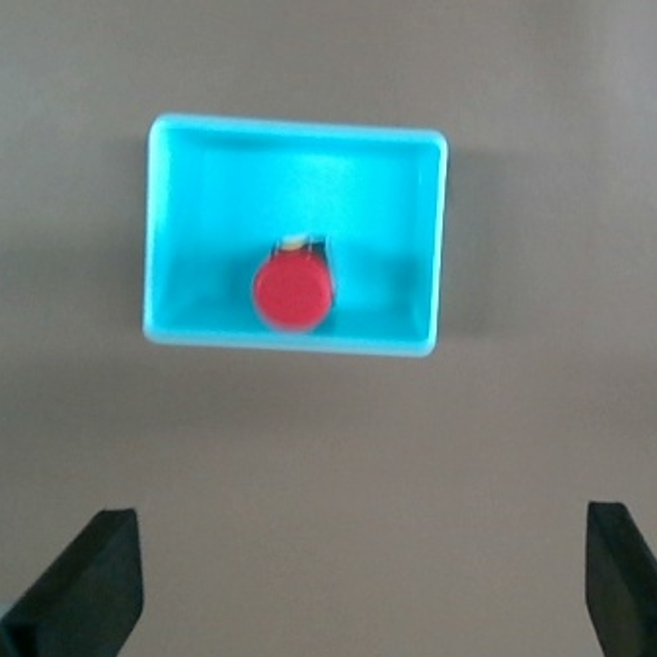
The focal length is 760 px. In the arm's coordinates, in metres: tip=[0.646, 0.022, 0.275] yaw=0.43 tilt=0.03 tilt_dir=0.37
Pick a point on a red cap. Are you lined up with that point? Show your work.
Red cap: pixel (295, 293)
Where the gripper would land: (383, 306)
Error right in the picture ≈ -0.040 m
Error up in the picture ≈ 0.021 m
Picture right, in the arm's axes = (cos(yaw), sin(yaw)) = (cos(0.43), sin(0.43)) = (0.909, 0.417)
Picture up, in the arm's axes = (-sin(yaw), cos(yaw)) = (-0.417, 0.909)
Move = error right × picture right + error up × picture up = -0.040 × (0.909, 0.417) + 0.021 × (-0.417, 0.909) = (-0.045, 0.002) m
Goal = tip + move = (0.646, 0.022) + (-0.045, 0.002) = (0.601, 0.024) m
Length of the move = √((-0.045)² + 0.002²) = 0.045 m
Lined up (within 0.02 m)? 0.045 ≥ 0.02, so no
